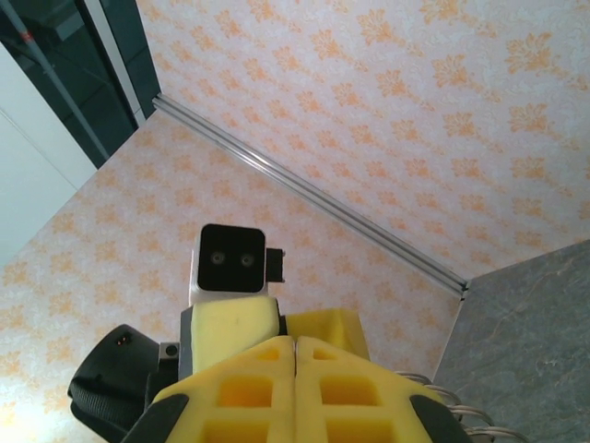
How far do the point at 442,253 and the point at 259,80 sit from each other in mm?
587

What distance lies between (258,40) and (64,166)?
93.16 inches

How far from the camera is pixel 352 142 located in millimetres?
727

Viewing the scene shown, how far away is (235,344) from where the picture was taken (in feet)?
0.415

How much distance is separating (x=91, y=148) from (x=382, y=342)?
2802mm

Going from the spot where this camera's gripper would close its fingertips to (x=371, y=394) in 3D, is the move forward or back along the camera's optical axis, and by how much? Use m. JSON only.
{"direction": "back", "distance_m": 0.025}

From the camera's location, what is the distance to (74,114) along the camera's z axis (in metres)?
2.467

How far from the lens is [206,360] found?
0.414 ft

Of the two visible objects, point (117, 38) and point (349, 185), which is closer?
point (349, 185)

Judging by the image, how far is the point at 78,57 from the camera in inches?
92.42

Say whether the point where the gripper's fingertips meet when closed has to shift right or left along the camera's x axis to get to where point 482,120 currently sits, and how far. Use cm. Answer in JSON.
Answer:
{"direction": "right", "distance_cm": 27.2}

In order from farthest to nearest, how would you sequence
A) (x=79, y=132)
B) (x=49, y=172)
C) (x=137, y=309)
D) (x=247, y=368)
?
(x=79, y=132), (x=49, y=172), (x=137, y=309), (x=247, y=368)

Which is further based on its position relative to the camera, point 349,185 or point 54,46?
point 54,46

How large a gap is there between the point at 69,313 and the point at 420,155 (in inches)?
31.46

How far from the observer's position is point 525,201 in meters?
0.610

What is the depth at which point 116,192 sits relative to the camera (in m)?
0.885

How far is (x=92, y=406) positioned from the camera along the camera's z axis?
8.97 inches

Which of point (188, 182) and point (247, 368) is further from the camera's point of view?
point (188, 182)

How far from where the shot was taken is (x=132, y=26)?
2523 millimetres

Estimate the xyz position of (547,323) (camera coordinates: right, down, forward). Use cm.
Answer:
(39.1, 16.5, 56.1)

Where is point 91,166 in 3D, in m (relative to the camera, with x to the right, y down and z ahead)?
(-1.553, -0.389, 2.685)

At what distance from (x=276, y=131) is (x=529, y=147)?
511 mm

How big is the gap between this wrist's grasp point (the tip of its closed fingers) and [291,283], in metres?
0.795

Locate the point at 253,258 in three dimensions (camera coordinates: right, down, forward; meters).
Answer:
(-0.028, 0.025, 0.224)

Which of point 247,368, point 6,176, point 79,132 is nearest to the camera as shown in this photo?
point 247,368

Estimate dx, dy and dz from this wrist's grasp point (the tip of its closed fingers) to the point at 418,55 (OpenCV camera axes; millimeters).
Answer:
(168, -263, 409)

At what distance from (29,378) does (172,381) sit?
770mm
